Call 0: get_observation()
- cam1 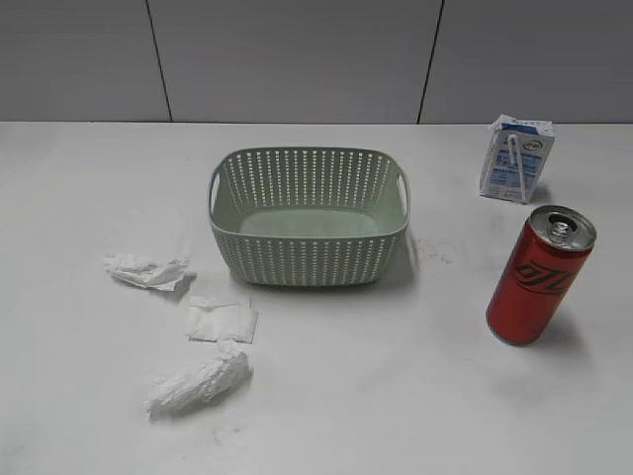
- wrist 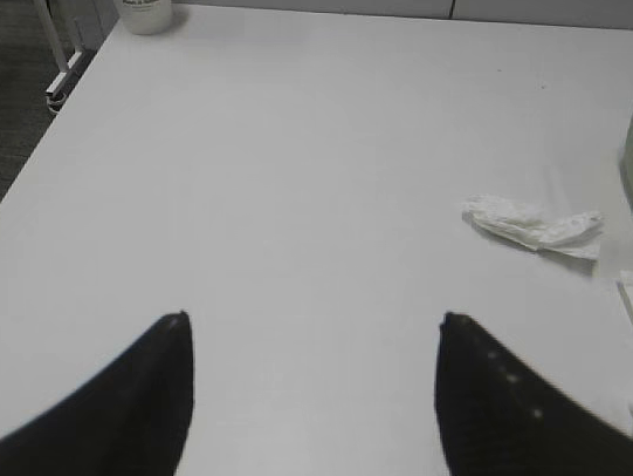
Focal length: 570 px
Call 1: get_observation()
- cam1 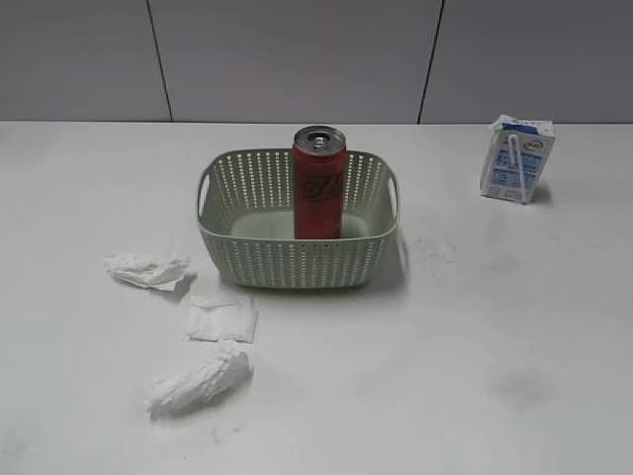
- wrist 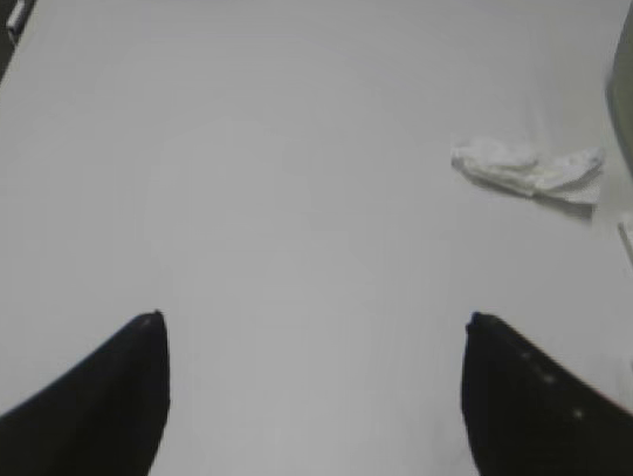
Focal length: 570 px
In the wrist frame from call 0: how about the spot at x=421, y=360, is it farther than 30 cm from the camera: Yes
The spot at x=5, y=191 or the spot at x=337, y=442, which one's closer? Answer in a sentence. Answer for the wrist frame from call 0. Measured from the camera, the closer of the spot at x=337, y=442 and the spot at x=5, y=191 is the spot at x=337, y=442.
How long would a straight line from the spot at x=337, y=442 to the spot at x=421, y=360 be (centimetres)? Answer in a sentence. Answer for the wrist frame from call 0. The distance separating the spot at x=337, y=442 and the spot at x=421, y=360 is roughly 8.0 cm.
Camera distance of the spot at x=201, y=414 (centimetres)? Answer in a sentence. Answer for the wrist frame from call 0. Seen from the camera, the spot at x=201, y=414 lies at a depth of 36.2 cm.
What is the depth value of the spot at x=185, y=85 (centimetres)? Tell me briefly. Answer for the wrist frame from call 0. The depth of the spot at x=185, y=85 is 58.2 cm.
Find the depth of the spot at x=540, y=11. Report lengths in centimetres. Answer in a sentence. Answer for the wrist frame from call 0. Relative to the camera, the spot at x=540, y=11 sits at a depth of 68.0 cm.
